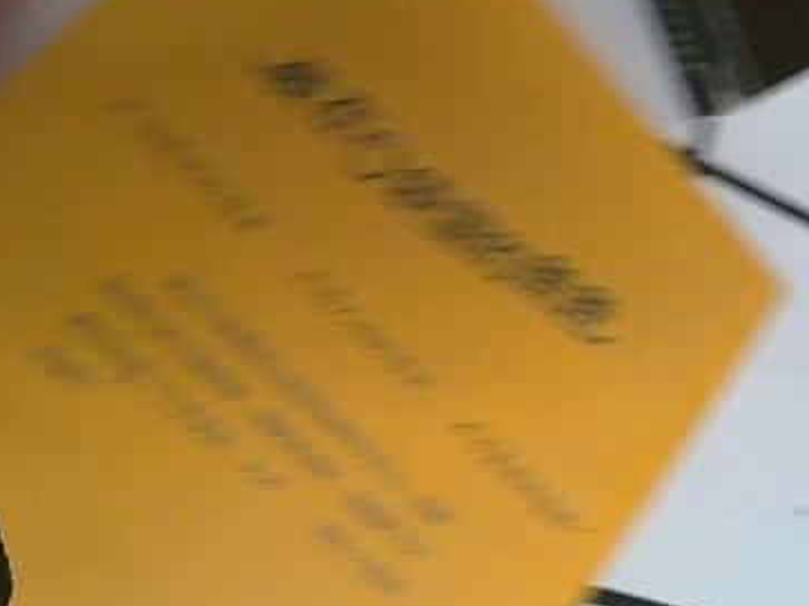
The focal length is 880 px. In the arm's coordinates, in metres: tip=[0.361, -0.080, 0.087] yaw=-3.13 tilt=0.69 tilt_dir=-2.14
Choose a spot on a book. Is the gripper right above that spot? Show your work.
Book: at (313, 317)
Where the gripper would land: (273, 463)
Gap right in the picture ≈ 0.006 m
Gap up in the picture ≈ 0.025 m
Picture right, in the arm's axes = (cos(yaw), sin(yaw)) = (cos(-3.13), sin(-3.13)) = (-1.000, -0.012)
Picture up, in the arm's axes = (-sin(yaw), cos(yaw)) = (0.012, -1.000)
Move = gap right * picture right + gap up * picture up = 0.006 * (-1.000, -0.012) + 0.025 * (0.012, -1.000) = (-0.006, -0.025) m
New position = tip + move = (0.361, -0.080) + (-0.006, -0.025) = (0.355, -0.105) m
Length of the move = sqrt((-0.006)^2 + (-0.025)^2) = 0.026 m
Lined up (within 0.02 m)? 0.026 >= 0.02, so no
